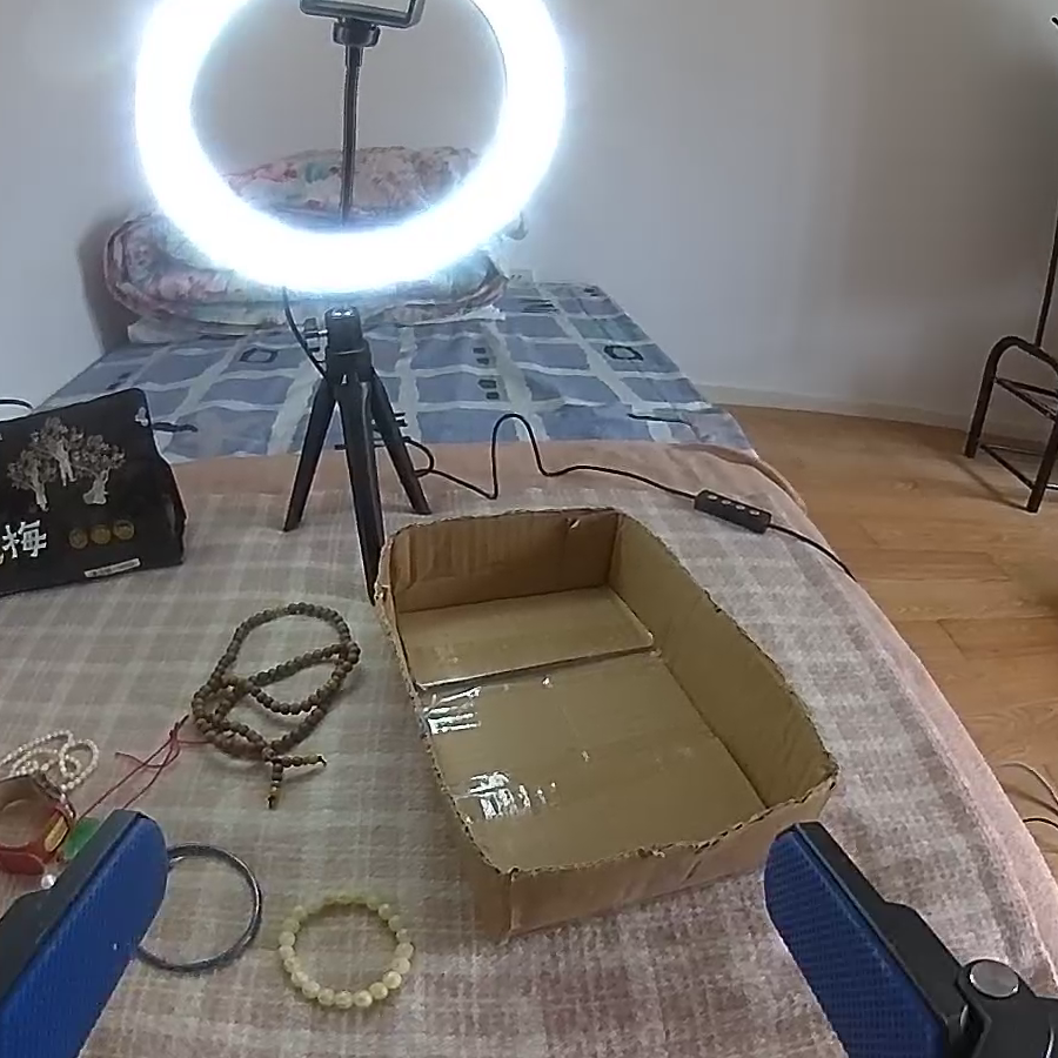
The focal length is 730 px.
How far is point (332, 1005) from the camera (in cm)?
26.4
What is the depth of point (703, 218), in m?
1.534
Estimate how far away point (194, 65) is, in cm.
31.1
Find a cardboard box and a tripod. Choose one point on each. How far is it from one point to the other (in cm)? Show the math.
Cardboard box: at (620, 747), depth ≈ 37.8 cm
Tripod: at (352, 392), depth ≈ 48.0 cm
Gap across the image ≈ 27.5 cm
Depth gap = 48.0 - 37.8 = 10.2 cm
Distance = √(gap across the image² + depth gap²) = √(27.5² + 10.2²) = 29.3 cm
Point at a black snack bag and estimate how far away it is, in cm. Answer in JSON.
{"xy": [45, 497], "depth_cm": 48.5}
